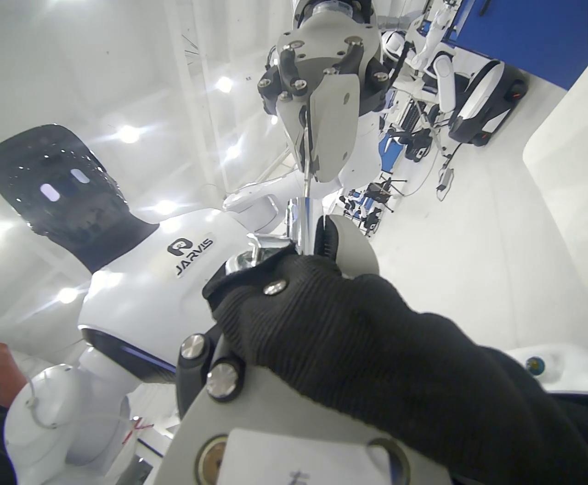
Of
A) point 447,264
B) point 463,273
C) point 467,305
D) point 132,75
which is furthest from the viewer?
point 132,75

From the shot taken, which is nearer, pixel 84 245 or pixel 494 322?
pixel 84 245

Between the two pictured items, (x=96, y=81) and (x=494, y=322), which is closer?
(x=494, y=322)

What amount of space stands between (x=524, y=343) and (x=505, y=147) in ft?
5.514

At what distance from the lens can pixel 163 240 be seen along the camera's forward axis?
13.65 inches

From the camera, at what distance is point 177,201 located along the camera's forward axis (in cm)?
407.3

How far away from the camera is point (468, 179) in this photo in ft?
7.233

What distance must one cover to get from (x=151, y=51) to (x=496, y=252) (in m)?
4.316

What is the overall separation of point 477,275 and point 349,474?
192.1 centimetres

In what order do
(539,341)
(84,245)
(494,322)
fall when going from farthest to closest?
1. (494,322)
2. (539,341)
3. (84,245)

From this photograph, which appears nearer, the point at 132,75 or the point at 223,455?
the point at 223,455

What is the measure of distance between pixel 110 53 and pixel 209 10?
64.07 inches

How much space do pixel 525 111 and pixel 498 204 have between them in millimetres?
859

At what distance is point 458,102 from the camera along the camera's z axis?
203.9cm

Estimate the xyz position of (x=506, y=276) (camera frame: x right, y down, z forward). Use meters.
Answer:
(1.209, 0.240, 1.252)

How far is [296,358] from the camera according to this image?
0.045 meters

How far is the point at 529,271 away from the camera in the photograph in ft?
3.651

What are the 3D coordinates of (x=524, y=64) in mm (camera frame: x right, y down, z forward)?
(913, -698, 808)

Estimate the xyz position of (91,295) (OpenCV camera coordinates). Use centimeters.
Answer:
(-31.1, 8.9, 30.4)

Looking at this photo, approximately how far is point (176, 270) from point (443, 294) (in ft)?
6.687

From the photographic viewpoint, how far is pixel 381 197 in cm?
473.7

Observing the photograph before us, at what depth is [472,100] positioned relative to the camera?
191.3 cm

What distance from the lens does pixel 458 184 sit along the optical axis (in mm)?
2383
